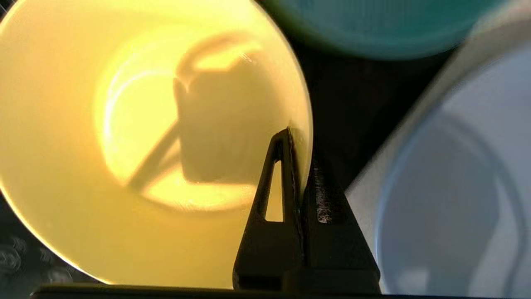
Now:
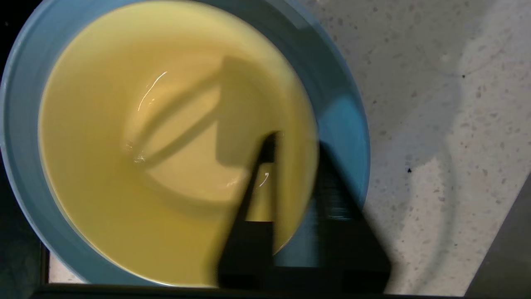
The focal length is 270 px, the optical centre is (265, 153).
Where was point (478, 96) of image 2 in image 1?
out of view
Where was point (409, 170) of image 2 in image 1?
out of view
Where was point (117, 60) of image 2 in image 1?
out of view
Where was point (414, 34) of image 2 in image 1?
out of view
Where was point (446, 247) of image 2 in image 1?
out of view
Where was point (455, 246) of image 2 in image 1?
out of view
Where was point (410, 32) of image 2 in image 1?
out of view
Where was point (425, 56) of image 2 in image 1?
out of view
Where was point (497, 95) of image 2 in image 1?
out of view
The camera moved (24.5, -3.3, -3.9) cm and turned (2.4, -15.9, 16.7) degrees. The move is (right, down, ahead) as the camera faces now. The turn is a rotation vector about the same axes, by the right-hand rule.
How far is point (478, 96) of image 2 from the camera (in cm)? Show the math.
Same point in image 1: out of view, so can't triangulate
Estimated depth ≈ 14.1 cm
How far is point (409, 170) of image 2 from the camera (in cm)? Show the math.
Same point in image 1: out of view, so can't triangulate
Estimated depth ≈ 15.4 cm
